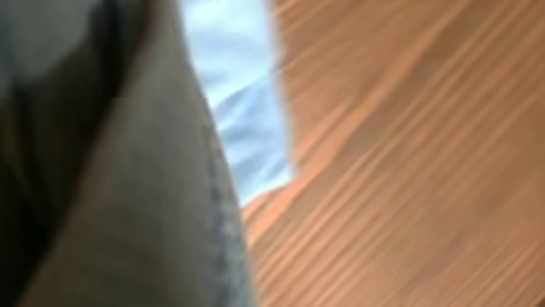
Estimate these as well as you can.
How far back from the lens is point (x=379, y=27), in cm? I'd estimate 29.2 centimeters.
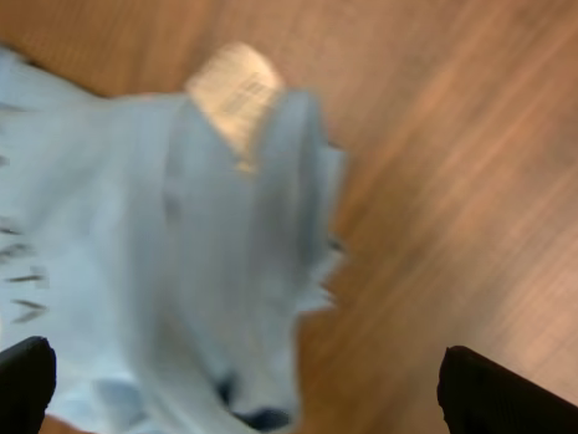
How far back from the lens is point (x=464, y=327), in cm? I'd estimate 18.9 centimeters.
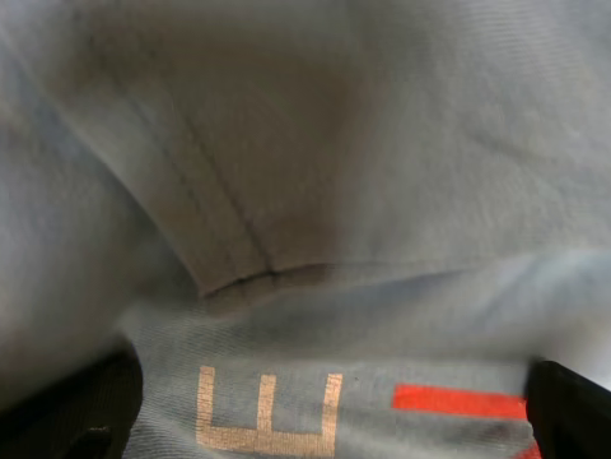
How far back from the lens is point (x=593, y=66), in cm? I'd estimate 7.4 centimeters.
